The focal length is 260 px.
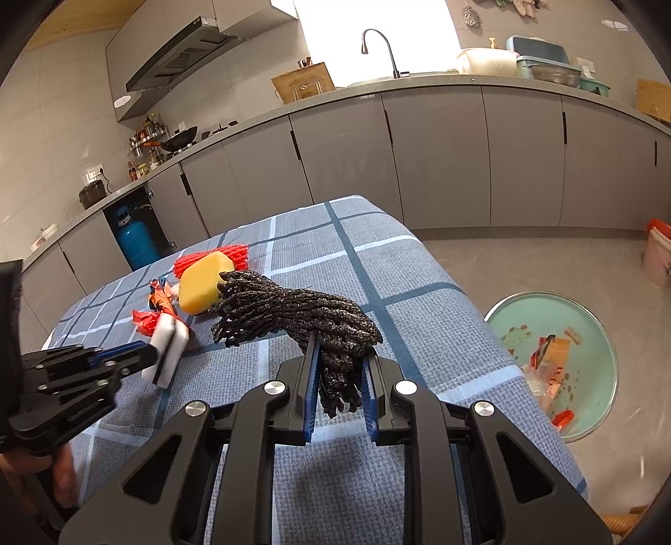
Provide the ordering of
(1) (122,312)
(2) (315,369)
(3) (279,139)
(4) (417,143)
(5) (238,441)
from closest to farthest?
1. (5) (238,441)
2. (2) (315,369)
3. (1) (122,312)
4. (4) (417,143)
5. (3) (279,139)

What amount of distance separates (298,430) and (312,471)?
0.084 metres

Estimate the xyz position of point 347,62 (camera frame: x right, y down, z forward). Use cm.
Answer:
(6.9, -131.7, 119.6)

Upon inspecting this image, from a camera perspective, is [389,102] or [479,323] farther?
[389,102]

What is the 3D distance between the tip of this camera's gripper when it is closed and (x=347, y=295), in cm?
11.6

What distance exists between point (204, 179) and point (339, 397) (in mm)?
1586

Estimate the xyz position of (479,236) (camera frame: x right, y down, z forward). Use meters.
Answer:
(0.696, -0.190, 1.117)

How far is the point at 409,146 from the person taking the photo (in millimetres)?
967

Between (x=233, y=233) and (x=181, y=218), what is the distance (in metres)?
1.437

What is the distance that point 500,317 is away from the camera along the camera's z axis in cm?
30.2

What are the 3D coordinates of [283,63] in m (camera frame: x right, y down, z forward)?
(-0.354, -1.417, 1.272)

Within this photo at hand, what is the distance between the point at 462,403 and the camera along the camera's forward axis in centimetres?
12.6

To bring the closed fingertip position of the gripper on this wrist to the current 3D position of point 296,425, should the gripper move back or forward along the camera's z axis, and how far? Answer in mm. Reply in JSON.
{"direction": "back", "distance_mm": 64}

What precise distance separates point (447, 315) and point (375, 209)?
0.868ft

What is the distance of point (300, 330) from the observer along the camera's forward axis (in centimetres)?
11.7

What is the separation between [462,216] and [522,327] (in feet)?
2.890

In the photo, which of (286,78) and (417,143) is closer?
(417,143)

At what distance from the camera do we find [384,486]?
0.099 meters

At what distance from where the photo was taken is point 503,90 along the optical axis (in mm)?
674

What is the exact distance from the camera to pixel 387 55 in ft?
3.624

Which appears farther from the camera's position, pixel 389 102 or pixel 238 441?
pixel 389 102

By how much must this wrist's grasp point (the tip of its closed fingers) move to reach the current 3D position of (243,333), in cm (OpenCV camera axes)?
(-5.3, -0.4, 0.9)

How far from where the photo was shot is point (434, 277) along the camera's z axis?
23.2cm

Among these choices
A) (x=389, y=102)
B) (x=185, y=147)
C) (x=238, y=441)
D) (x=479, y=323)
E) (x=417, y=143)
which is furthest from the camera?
(x=185, y=147)

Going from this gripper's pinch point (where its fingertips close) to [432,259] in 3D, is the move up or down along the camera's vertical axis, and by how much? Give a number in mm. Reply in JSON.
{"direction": "up", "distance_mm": 54}

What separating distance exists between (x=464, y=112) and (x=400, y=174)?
0.403m

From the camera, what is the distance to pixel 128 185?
1302 millimetres
